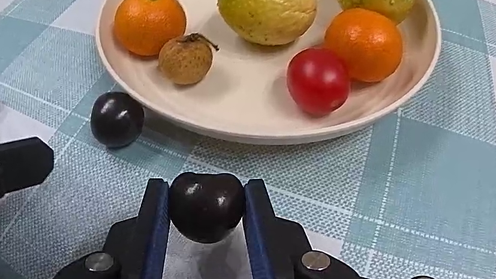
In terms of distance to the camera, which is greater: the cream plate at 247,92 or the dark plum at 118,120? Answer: The cream plate, I'd say.
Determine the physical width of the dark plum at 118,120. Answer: Maybe 2.9 centimeters.
